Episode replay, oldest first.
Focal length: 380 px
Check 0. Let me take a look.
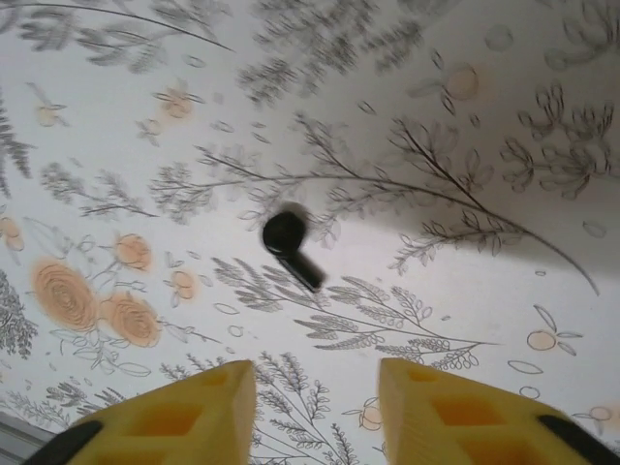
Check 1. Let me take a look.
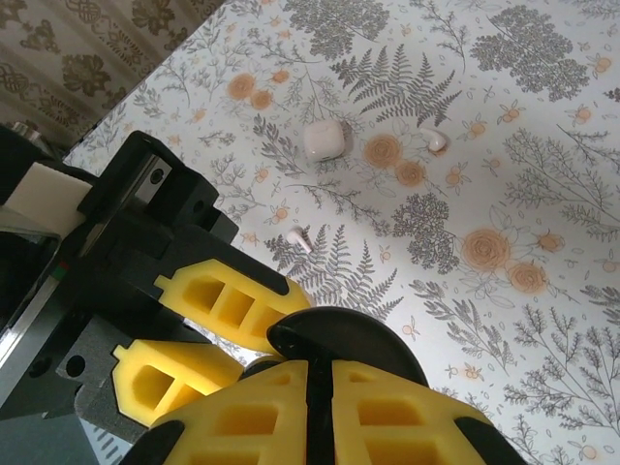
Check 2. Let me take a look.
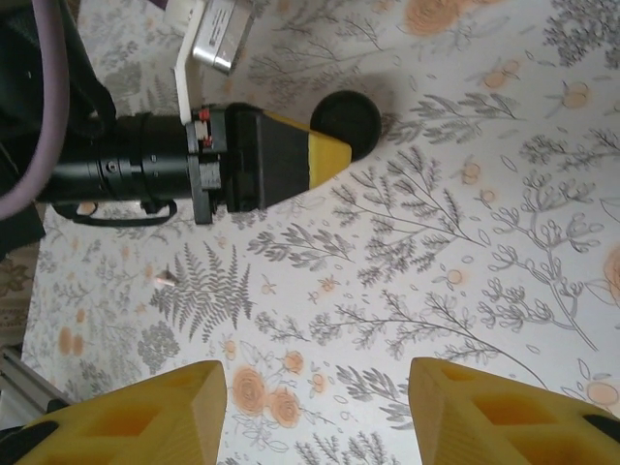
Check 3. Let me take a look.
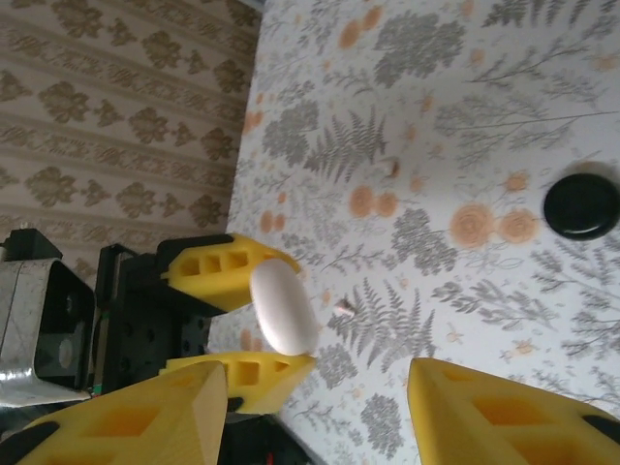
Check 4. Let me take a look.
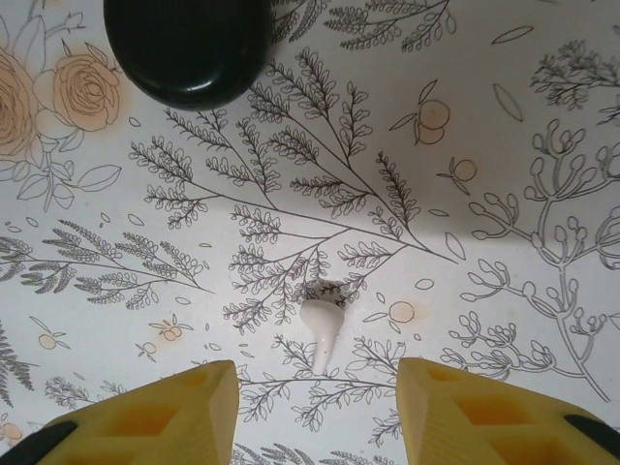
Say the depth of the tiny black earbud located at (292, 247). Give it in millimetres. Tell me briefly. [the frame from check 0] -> Maybe 134 mm.
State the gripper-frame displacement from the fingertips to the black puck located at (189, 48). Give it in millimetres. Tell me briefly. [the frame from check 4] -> Estimate: 36 mm left, 74 mm up and 48 mm forward.
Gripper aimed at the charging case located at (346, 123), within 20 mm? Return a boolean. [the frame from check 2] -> false
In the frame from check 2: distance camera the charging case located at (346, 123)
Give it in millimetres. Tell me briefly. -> Somewhere near 255 mm.
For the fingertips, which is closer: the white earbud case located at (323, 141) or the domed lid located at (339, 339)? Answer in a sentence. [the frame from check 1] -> The domed lid is nearest.
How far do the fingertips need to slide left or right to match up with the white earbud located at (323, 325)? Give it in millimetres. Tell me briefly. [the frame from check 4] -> 3 mm right, more or less.
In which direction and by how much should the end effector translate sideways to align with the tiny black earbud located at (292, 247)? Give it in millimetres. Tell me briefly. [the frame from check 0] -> Close to 8 mm left.
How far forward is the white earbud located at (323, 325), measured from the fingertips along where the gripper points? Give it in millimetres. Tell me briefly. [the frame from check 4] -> Estimated 45 mm.
